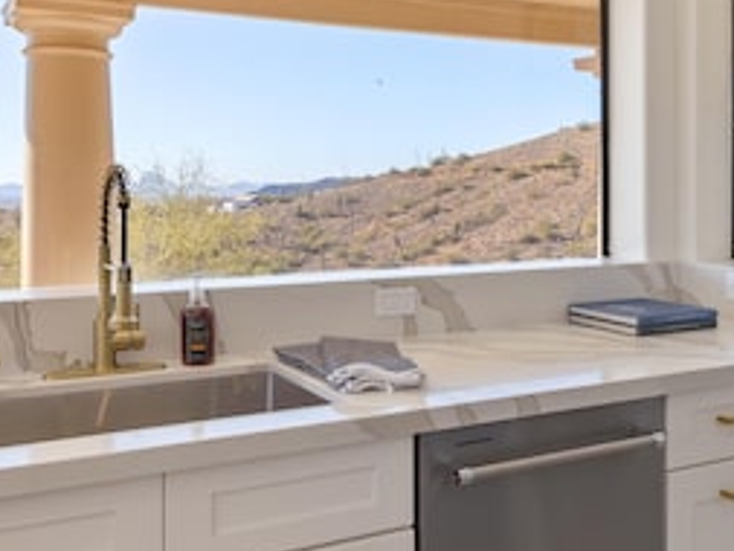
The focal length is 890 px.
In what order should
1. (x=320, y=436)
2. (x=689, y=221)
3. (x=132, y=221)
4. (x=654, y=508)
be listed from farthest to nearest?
(x=689, y=221)
(x=132, y=221)
(x=654, y=508)
(x=320, y=436)

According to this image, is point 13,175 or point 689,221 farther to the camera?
point 689,221

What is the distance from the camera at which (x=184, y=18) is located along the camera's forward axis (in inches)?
95.3

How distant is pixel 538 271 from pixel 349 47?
871mm

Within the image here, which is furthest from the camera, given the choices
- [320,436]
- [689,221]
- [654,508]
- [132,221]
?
[689,221]

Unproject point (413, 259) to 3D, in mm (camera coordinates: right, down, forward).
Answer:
(137, -55, 2614)

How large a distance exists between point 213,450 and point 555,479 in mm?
717

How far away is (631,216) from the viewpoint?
9.01 feet

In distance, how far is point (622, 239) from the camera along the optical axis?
110 inches

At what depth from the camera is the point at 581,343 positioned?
2284 mm

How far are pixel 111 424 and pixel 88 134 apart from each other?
2.72 feet

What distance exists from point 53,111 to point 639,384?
5.23 feet

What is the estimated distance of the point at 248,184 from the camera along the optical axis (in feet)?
8.15

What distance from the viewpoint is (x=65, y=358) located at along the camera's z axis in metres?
2.00

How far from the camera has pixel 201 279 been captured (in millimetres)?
2221

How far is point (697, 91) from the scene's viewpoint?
265 centimetres

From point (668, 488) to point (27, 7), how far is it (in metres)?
1.91

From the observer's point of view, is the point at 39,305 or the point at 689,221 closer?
the point at 39,305

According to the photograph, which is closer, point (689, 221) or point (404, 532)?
point (404, 532)

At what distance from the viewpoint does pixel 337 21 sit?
2610 mm

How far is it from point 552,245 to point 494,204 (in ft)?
0.75

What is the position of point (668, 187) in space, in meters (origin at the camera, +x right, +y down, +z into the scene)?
(0.93, -0.28, 2.72)

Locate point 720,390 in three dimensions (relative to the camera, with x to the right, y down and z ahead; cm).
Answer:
(79, 25, 201)
